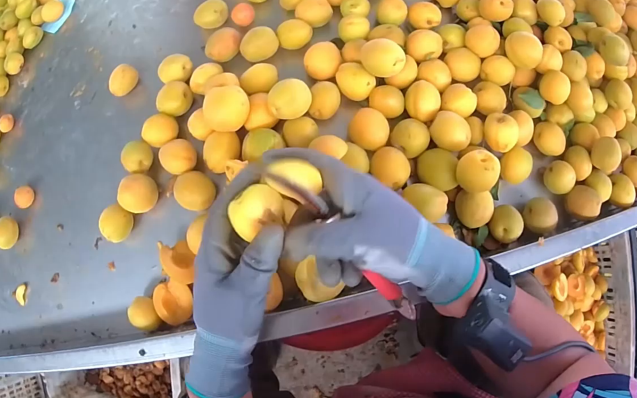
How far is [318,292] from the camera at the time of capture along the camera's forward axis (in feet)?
1.097

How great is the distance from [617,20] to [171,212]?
727 mm

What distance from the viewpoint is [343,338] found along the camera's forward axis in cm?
50.2

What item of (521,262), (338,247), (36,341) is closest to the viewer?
(338,247)

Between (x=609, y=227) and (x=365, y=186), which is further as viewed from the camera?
(x=609, y=227)

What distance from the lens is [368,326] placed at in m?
0.497

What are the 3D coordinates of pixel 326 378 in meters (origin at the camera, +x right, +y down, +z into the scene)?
(0.015, 0.409, 0.725)

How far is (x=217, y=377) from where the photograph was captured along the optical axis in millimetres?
243

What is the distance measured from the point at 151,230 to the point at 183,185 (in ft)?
0.281

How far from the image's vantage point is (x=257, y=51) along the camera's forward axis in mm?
403

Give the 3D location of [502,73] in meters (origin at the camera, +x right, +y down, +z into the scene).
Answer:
(0.227, -0.165, 0.378)

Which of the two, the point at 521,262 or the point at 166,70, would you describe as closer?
the point at 521,262

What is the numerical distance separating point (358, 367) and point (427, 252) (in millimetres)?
594

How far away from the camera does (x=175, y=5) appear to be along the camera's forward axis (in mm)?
459

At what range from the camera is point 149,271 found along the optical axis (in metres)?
0.387

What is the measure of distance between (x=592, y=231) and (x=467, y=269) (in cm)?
23.7

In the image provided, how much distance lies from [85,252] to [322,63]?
0.388 metres

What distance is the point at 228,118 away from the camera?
0.349m

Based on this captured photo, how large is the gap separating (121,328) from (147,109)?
0.290 meters

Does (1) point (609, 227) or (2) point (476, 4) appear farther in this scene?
(2) point (476, 4)

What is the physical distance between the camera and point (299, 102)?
0.358 meters

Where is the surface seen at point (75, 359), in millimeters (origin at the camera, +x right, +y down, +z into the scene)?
(-303, 184, 319)

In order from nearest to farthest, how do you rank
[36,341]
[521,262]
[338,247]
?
[338,247], [521,262], [36,341]
